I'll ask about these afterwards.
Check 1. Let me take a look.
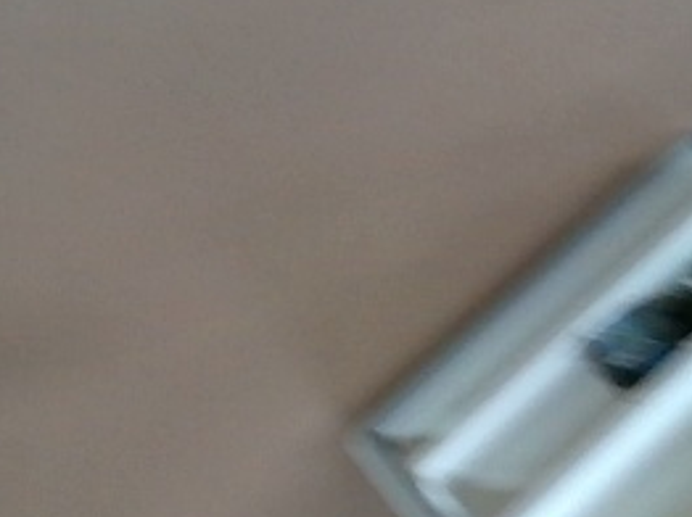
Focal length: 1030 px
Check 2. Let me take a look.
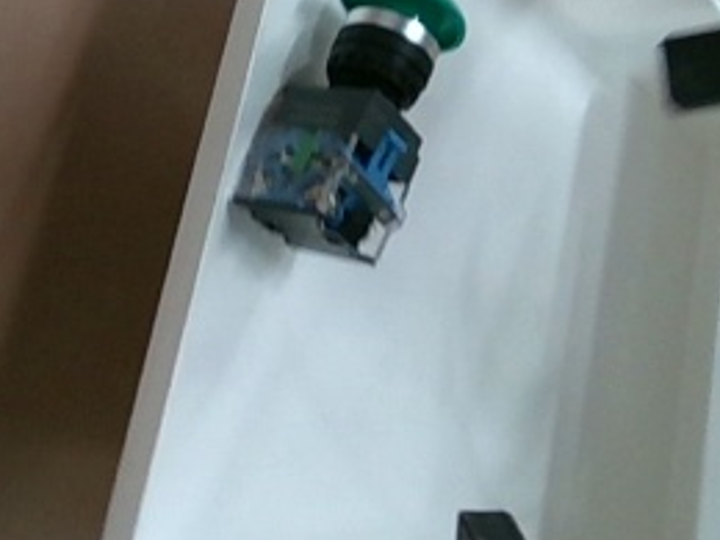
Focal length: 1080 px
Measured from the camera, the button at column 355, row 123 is 29.7 centimeters away.
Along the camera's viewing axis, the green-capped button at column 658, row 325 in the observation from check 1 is 51.5 centimeters out.
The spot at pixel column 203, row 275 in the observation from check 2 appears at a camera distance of 27.0 centimeters.
